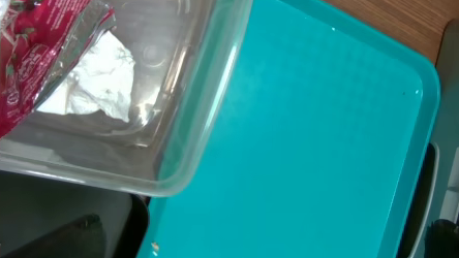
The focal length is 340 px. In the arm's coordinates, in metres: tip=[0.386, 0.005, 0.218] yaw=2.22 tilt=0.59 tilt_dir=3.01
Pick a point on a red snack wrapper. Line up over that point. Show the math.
Red snack wrapper: pixel (57, 18)
Going straight down, the gripper lands at: (178, 155)
Error right in the image ≈ -0.070 m
Error up in the image ≈ 0.087 m
Image right, in the arm's axes = (cos(yaw), sin(yaw)) = (cos(2.22), sin(2.22)) = (-0.605, 0.797)
Image up, in the arm's axes = (-sin(yaw), cos(yaw)) = (-0.797, -0.605)
Move = error right × image right + error up × image up = -0.070 × (-0.605, 0.797) + 0.087 × (-0.797, -0.605) = (-0.027, -0.108) m
New position = tip + move = (0.386, 0.005) + (-0.027, -0.108) = (0.359, -0.103) m
Distance to move = √((-0.027)² + (-0.108)²) = 0.111 m
Already lined up (within 0.02 m)? 0.111 ≥ 0.02, so no
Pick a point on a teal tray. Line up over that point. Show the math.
Teal tray: pixel (280, 227)
Going straight down, the gripper lands at: (178, 155)
Error right in the image ≈ 0.125 m
Error up in the image ≈ -0.102 m
Image right, in the arm's axes = (cos(yaw), sin(yaw)) = (cos(2.22), sin(2.22)) = (-0.605, 0.797)
Image up, in the arm's axes = (-sin(yaw), cos(yaw)) = (-0.797, -0.605)
Move = error right × image right + error up × image up = 0.125 × (-0.605, 0.797) + (-0.102) × (-0.797, -0.605) = (0.006, 0.161) m
New position = tip + move = (0.386, 0.005) + (0.006, 0.161) = (0.392, 0.166) m
Distance to move = √(0.006² + 0.161²) = 0.161 m
Already lined up (within 0.02 m)? 0.161 ≥ 0.02, so no
